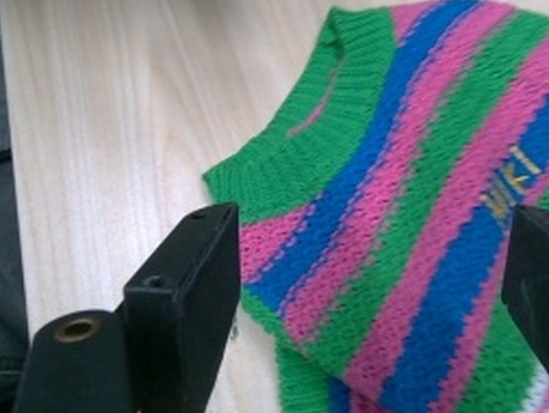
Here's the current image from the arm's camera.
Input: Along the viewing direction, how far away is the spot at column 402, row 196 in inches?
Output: 6.3 in
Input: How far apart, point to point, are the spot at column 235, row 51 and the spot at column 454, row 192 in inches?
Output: 4.9 in
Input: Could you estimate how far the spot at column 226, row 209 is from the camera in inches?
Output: 3.8 in
